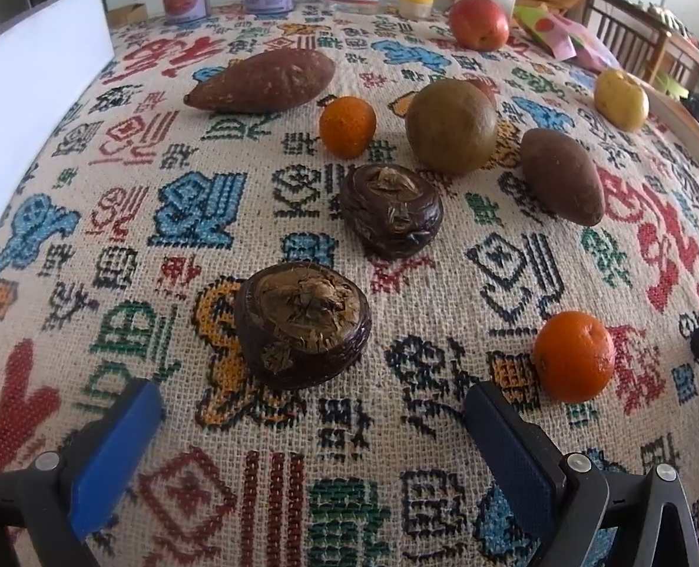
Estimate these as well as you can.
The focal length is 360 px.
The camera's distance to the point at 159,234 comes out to 0.145 m.
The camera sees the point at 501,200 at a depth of 0.176 m.
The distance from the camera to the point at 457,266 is 0.147 m.
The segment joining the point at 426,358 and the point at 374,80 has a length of 0.218 m.
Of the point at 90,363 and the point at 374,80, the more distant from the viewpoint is the point at 374,80.
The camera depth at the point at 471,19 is 0.290 m.
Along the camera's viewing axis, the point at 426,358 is 0.124 m out.
